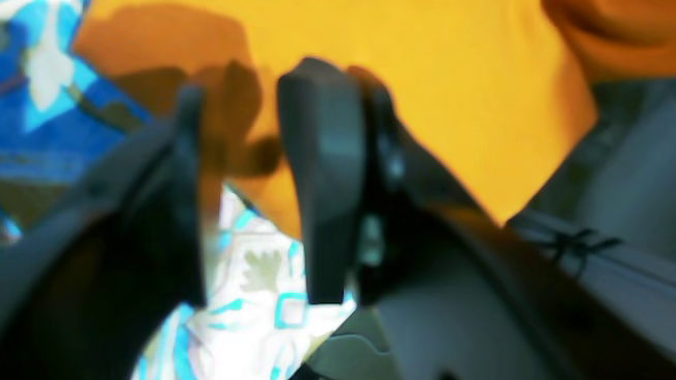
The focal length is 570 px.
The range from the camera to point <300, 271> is 7.9 inches.
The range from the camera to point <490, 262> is 2.8 inches.
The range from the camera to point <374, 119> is 3.4 inches.
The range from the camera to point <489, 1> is 7.4 inches.
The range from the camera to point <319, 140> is 3.2 inches.
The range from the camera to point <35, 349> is 2.4 inches.
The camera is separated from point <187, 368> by 7.2 inches.
